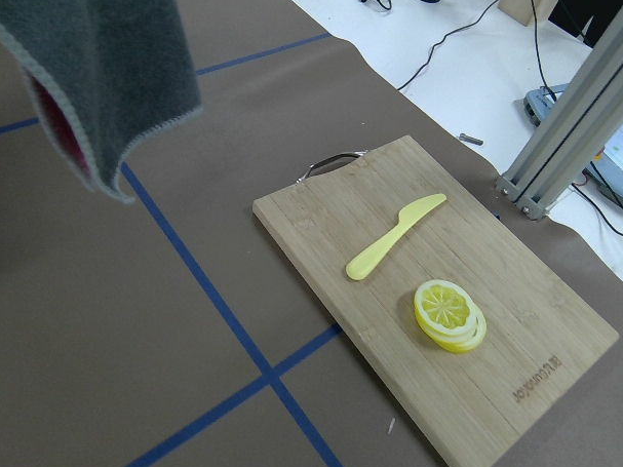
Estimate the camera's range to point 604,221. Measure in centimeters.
76.1cm
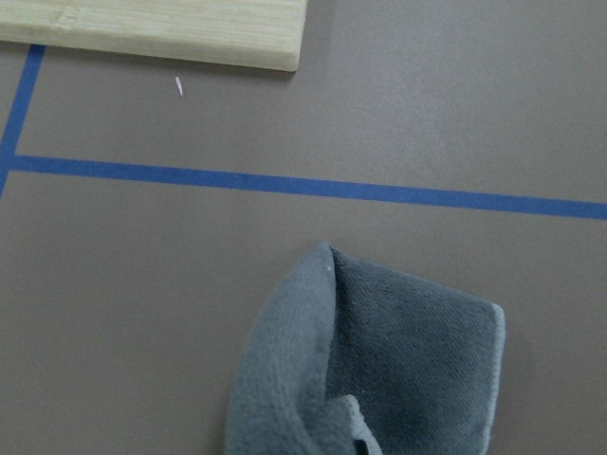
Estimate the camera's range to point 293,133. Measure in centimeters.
26.5cm
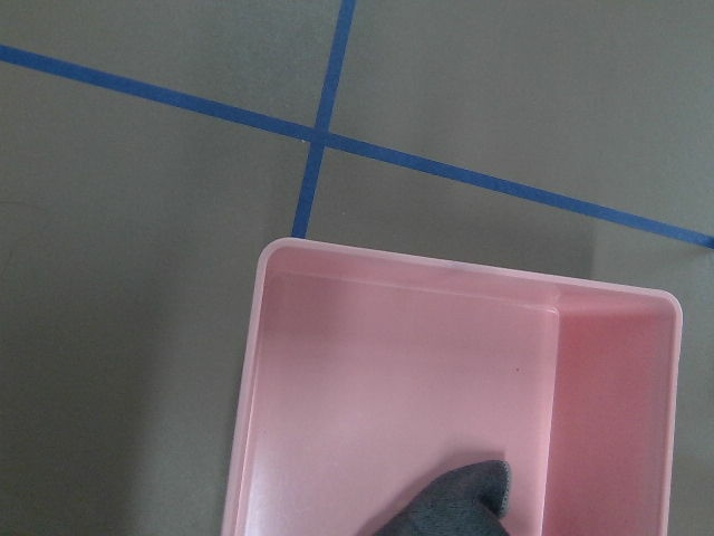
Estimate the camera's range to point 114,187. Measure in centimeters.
33.1cm
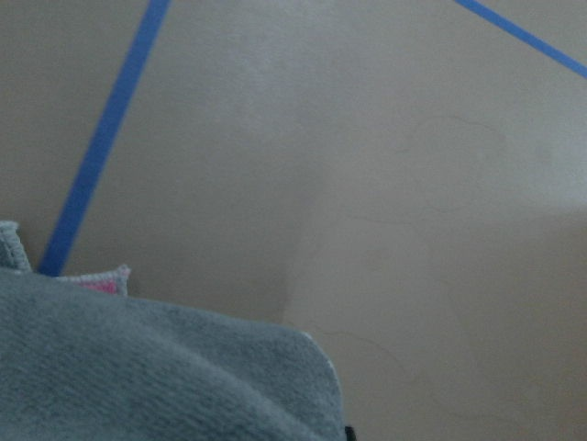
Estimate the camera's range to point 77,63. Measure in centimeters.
21.1cm
